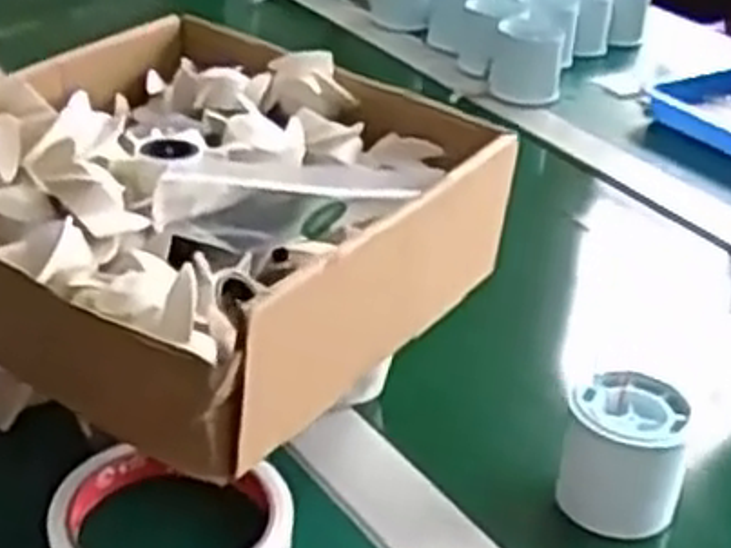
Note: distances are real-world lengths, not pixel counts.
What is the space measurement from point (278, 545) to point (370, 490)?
5.3 cm

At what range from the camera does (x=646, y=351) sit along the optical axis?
154.7 cm

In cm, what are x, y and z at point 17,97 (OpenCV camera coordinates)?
(-14.1, -7.2, 48.9)

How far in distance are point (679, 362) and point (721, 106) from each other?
67.7 centimetres

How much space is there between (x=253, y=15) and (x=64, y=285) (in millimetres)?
869

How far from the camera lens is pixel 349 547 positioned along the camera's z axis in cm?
46.6

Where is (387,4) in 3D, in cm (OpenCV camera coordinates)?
(1.9, -23.7, 104.8)

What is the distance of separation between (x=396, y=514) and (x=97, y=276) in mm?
156

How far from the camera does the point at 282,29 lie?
1257 mm

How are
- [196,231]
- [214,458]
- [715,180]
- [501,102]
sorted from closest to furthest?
[214,458] < [196,231] < [715,180] < [501,102]

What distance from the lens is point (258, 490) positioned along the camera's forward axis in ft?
1.572

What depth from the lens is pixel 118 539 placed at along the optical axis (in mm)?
487

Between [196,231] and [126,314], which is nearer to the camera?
[126,314]

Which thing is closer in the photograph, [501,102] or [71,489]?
[71,489]

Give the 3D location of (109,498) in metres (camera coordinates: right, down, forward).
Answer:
(-0.104, 0.091, 0.493)

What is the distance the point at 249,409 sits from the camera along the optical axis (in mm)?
396

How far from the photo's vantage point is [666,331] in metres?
1.549

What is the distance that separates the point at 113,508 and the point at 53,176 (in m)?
0.143

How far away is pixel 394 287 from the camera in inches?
17.91

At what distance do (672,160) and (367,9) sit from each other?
347 mm

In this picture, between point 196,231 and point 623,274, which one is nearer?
point 196,231

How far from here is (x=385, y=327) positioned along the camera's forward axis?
0.463 metres

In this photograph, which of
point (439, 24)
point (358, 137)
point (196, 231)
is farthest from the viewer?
point (439, 24)
